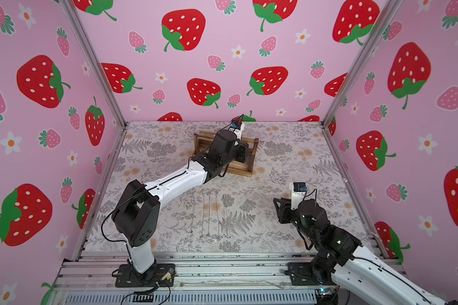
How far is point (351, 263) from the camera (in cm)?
53.2
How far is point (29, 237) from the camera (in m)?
0.646
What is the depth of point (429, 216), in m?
0.667
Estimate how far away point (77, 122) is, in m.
0.866
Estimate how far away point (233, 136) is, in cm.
65.7
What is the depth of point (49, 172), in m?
0.722
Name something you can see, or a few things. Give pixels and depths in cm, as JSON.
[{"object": "aluminium base rail", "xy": [203, 278], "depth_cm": 75.4}]
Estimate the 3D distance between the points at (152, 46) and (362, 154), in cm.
106.3
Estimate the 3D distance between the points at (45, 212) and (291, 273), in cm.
86.2
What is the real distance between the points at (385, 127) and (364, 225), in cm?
41.0
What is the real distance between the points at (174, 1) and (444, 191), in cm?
108.6
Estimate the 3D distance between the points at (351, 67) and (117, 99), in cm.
117.6
